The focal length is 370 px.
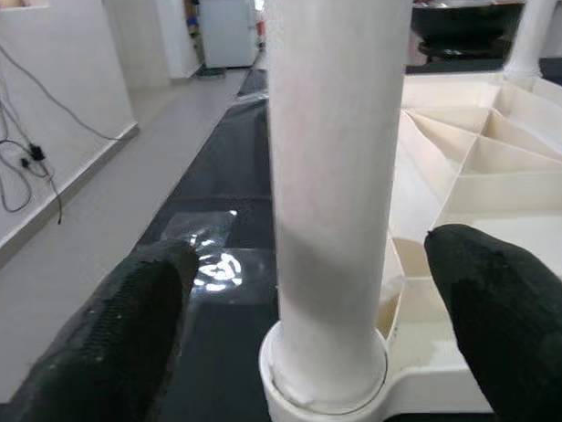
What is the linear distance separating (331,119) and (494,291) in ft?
0.184

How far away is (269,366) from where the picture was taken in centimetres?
16.1

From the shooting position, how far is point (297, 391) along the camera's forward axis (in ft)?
0.493

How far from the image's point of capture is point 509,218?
0.934ft

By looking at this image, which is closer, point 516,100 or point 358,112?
point 358,112

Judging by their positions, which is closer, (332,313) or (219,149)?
(332,313)

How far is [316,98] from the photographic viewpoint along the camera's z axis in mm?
98

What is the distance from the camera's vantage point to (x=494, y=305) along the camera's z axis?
2.81 inches

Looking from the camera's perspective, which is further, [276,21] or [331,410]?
[331,410]

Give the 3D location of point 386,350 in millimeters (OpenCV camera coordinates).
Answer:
(46, 61, 162)

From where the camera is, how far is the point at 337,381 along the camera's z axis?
0.145 m

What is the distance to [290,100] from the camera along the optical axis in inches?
4.02

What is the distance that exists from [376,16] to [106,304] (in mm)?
87

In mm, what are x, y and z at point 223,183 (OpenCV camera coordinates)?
(-69, -33, 447)

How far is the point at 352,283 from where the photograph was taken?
11.9 centimetres

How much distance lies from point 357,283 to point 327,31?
74 mm

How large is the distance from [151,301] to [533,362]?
6.9cm
